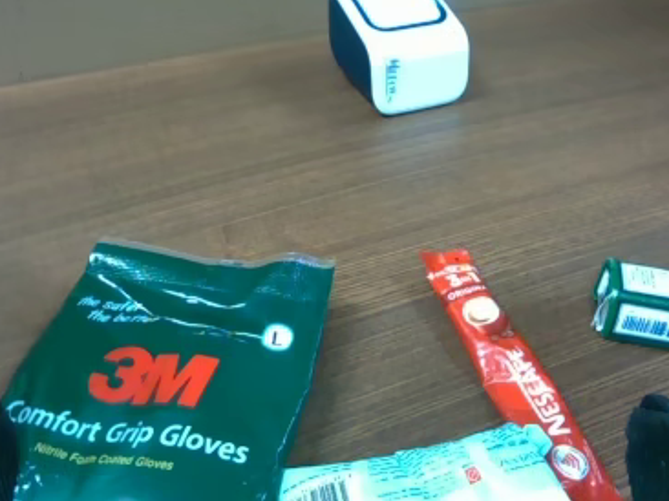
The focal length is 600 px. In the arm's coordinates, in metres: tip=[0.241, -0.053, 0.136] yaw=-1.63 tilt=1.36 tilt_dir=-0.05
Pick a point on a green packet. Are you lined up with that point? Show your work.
Green packet: pixel (154, 401)
Spot straight below the gripper: below the image
Error right in the image ≈ -0.075 m
Error up in the image ≈ 0.096 m
Image right, in the arm's axes = (cos(yaw), sin(yaw)) = (cos(-1.63), sin(-1.63)) = (-0.059, -0.998)
Image up, in the arm's axes = (-sin(yaw), cos(yaw)) = (0.998, -0.059)
Move = error right · image right + error up · image up = -0.075 · (-0.059, -0.998) + 0.096 · (0.998, -0.059) = (0.100, 0.069) m
Target = tip + move = (0.241, -0.053) + (0.100, 0.069) = (0.341, 0.016) m
Distance to move = √(0.100² + 0.069²) = 0.121 m
Lined up (within 0.02 m)? 0.121 ≥ 0.02, so no
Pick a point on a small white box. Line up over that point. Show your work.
Small white box: pixel (393, 26)
Spot straight below the gripper: below the image
Error right in the image ≈ 0.051 m
Error up in the image ≈ 0.408 m
Image right, in the arm's axes = (cos(yaw), sin(yaw)) = (cos(-1.63), sin(-1.63)) = (-0.059, -0.998)
Image up, in the arm's axes = (-sin(yaw), cos(yaw)) = (0.998, -0.059)
Move = error right · image right + error up · image up = 0.051 · (-0.059, -0.998) + 0.408 · (0.998, -0.059) = (0.404, -0.075) m
Target = tip + move = (0.241, -0.053) + (0.404, -0.075) = (0.645, -0.128) m
Distance to move = √(0.404² + (-0.075)²) = 0.411 m
Lined up before the move (within 0.02 m)? 0.411 ≥ 0.02, so no
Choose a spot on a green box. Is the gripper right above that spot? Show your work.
Green box: pixel (666, 309)
Spot straight below the gripper: below the image
Error right in the image ≈ 0.160 m
Error up in the image ≈ 0.142 m
Image right, in the arm's axes = (cos(yaw), sin(yaw)) = (cos(-1.63), sin(-1.63)) = (-0.059, -0.998)
Image up, in the arm's axes = (-sin(yaw), cos(yaw)) = (0.998, -0.059)
Move = error right · image right + error up · image up = 0.160 · (-0.059, -0.998) + 0.142 · (0.998, -0.059) = (0.132, -0.168) m
Target = tip + move = (0.241, -0.053) + (0.132, -0.168) = (0.373, -0.221) m
Distance to move = √(0.132² + (-0.168)²) = 0.214 m
Lined up (within 0.02 m)? 0.214 ≥ 0.02, so no
